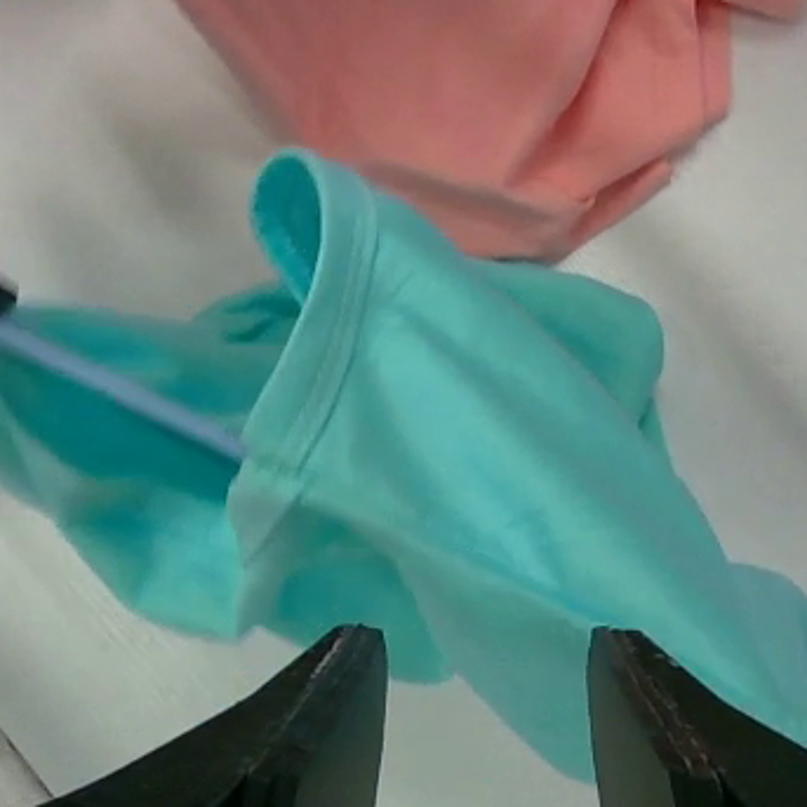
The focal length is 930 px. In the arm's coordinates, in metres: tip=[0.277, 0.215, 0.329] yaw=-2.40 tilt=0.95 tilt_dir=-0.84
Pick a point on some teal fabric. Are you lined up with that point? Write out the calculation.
Teal fabric: pixel (457, 485)
Going straight down, the gripper lands at: (485, 610)
Gap right in the picture ~ -0.005 m
Gap up in the picture ~ 0.032 m
Picture right, in the arm's axes = (cos(yaw), sin(yaw)) = (cos(-2.40), sin(-2.40)) = (-0.737, -0.675)
Picture up, in the arm's axes = (-sin(yaw), cos(yaw)) = (0.675, -0.737)
Move = gap right * picture right + gap up * picture up = -0.005 * (-0.737, -0.675) + 0.032 * (0.675, -0.737) = (0.025, -0.020) m
Goal = tip + move = (0.277, 0.215) + (0.025, -0.020) = (0.302, 0.195) m
Distance to move = sqrt(0.025**2 + (-0.020)**2) = 0.032 m
Lined up (within 0.02 m)? 0.032 >= 0.02, so no
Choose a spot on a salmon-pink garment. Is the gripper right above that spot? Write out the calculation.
Salmon-pink garment: pixel (521, 90)
Going straight down, the gripper lands at: (485, 610)
Gap right in the picture ~ 0.020 m
Gap up in the picture ~ 0.261 m
Picture right, in the arm's axes = (cos(yaw), sin(yaw)) = (cos(-2.40), sin(-2.40)) = (-0.737, -0.675)
Picture up, in the arm's axes = (-sin(yaw), cos(yaw)) = (0.675, -0.737)
Move = gap right * picture right + gap up * picture up = 0.020 * (-0.737, -0.675) + 0.261 * (0.675, -0.737) = (0.161, -0.206) m
Goal = tip + move = (0.277, 0.215) + (0.161, -0.206) = (0.438, 0.009) m
Distance to move = sqrt(0.161**2 + (-0.206)**2) = 0.261 m
Lined up (within 0.02 m)? 0.261 >= 0.02, so no
